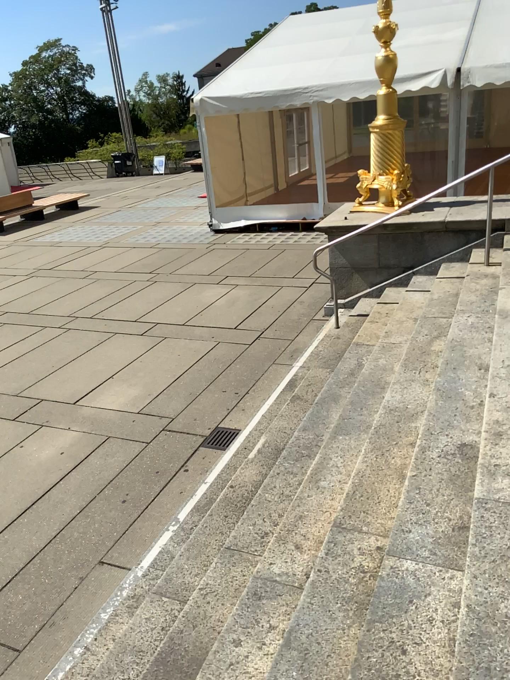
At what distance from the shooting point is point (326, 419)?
152 inches

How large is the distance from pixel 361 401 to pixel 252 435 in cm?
92

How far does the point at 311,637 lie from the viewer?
2027mm

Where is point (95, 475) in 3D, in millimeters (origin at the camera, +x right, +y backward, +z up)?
(-1217, -4336, -1100)

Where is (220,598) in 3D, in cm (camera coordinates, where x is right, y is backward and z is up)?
(-15, -256, -120)

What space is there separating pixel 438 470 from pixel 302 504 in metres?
0.75

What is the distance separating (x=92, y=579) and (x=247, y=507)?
101cm

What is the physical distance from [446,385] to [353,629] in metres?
1.74

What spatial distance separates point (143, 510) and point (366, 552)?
6.40 feet

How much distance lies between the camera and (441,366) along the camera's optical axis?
12.2ft

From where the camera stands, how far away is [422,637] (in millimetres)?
1821

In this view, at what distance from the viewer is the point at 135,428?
5.00 meters

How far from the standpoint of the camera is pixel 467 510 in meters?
2.29

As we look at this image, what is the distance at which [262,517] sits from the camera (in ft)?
10.0

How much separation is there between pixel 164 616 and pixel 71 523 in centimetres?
145

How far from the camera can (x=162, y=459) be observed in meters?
4.44

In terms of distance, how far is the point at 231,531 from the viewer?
3.07m

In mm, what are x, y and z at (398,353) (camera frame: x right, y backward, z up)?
(1110, -4324, -159)
